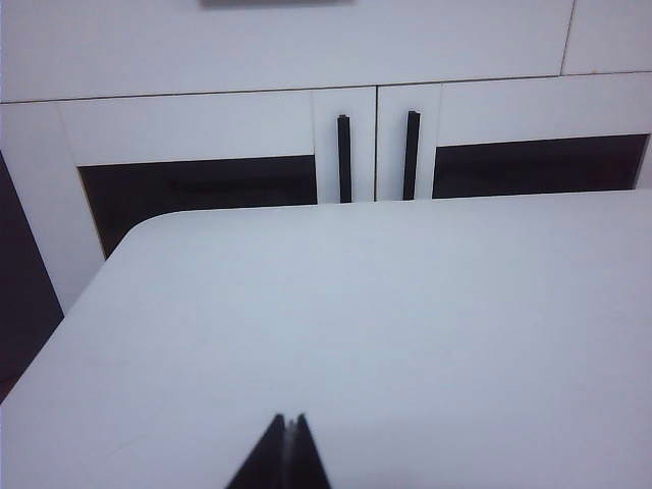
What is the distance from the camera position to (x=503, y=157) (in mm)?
543

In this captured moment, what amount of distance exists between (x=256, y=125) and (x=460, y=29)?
232 mm

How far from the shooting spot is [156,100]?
475 mm

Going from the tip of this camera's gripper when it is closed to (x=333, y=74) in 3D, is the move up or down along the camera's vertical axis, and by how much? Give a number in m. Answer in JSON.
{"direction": "up", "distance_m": 0.215}

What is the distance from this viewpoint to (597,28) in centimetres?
48.0

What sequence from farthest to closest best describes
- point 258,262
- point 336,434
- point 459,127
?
point 459,127 > point 258,262 > point 336,434

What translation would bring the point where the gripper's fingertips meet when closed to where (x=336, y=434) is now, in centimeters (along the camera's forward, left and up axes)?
(14.4, -1.0, -5.9)

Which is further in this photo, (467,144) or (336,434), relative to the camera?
(467,144)

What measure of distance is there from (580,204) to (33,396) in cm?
49.1

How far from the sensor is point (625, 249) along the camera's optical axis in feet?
1.292

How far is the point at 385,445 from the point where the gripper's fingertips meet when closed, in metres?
0.154

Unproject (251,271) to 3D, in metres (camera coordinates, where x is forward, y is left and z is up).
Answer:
(0.385, 0.070, -0.021)

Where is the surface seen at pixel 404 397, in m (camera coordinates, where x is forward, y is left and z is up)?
(0.259, -0.039, -0.085)

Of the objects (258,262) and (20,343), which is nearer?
(258,262)

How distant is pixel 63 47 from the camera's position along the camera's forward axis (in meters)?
0.444

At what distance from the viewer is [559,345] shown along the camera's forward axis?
0.955 ft

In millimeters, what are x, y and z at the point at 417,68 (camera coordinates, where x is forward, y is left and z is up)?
(484, -86, 185)

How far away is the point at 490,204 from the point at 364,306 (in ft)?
0.729

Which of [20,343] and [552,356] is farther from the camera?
[20,343]

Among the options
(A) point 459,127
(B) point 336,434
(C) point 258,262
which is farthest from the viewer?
(A) point 459,127

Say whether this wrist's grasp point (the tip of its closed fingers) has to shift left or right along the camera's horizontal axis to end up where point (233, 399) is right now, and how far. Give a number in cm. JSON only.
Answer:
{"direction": "left", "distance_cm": 4.8}

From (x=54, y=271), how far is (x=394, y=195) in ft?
1.356

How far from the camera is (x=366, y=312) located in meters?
0.328

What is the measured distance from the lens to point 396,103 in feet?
1.637

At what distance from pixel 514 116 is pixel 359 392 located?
0.391 metres

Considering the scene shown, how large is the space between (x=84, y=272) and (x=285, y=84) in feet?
1.077

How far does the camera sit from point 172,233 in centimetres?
45.3
